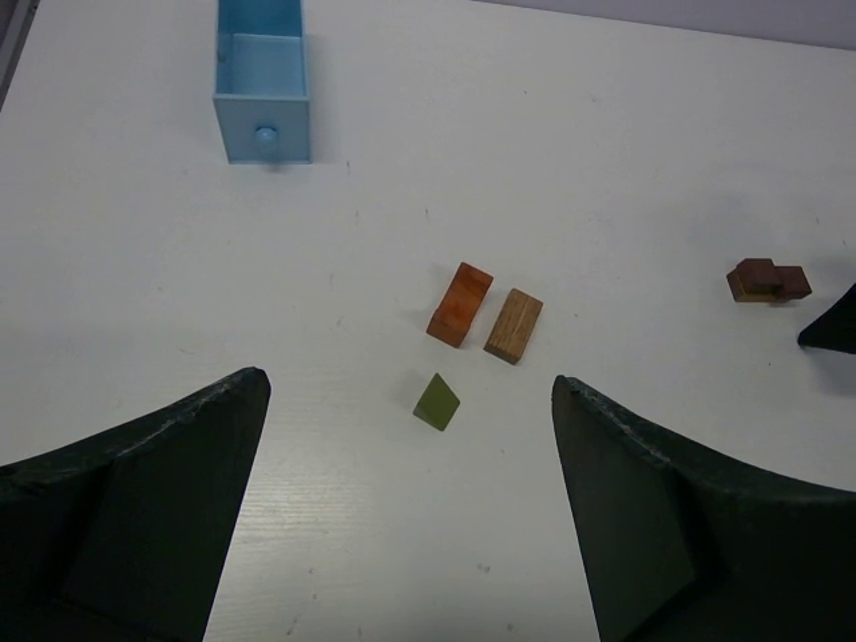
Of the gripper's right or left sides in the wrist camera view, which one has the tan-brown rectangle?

Right.

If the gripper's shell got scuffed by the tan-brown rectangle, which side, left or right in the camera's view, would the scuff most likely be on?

Right.

